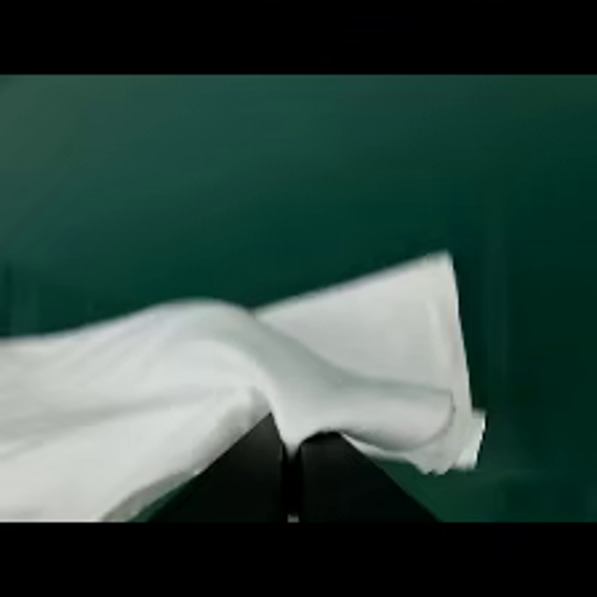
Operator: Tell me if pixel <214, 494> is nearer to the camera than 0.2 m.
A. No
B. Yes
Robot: B. Yes
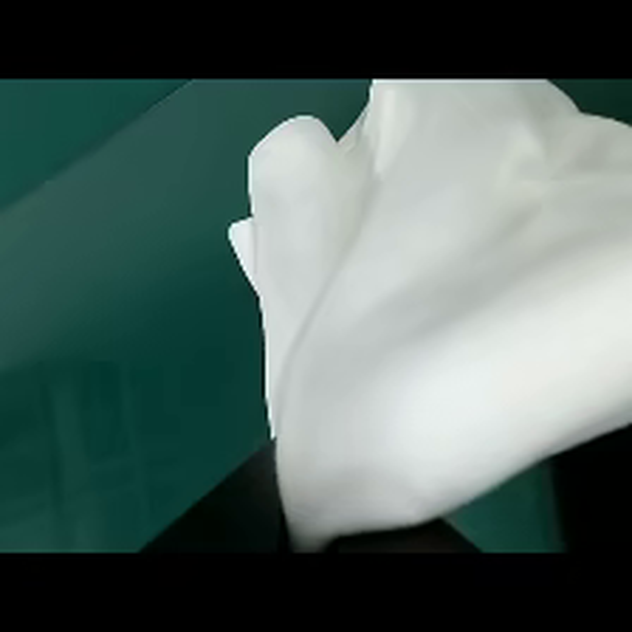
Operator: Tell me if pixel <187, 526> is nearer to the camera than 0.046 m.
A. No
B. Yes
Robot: A. No
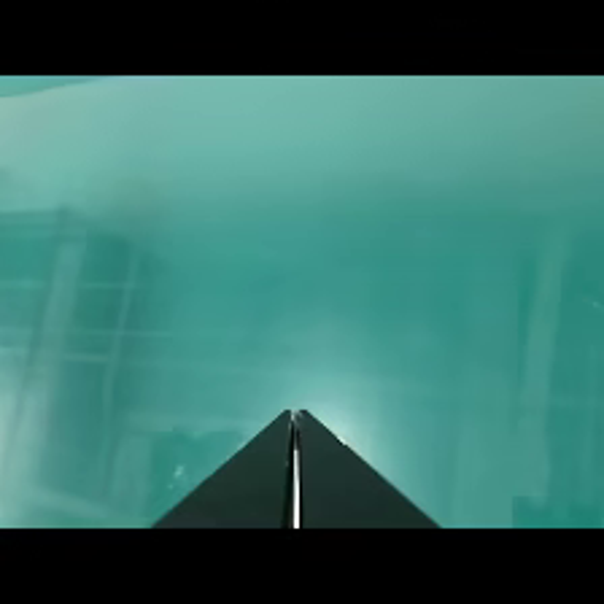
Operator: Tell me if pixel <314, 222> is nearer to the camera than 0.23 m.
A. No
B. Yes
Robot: A. No
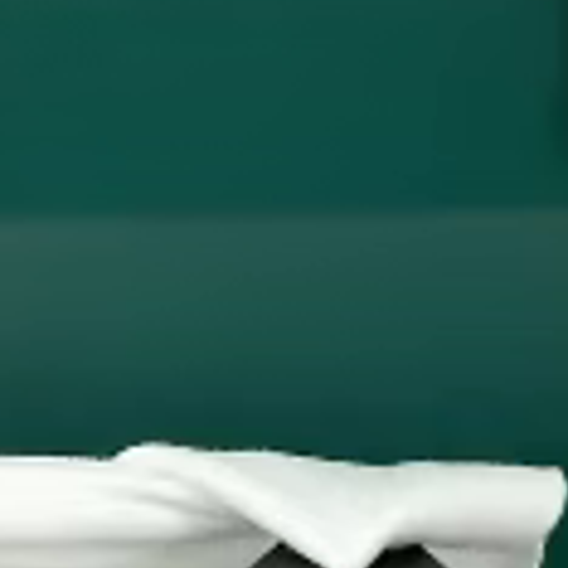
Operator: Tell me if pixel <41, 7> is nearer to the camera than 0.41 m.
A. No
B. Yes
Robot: A. No
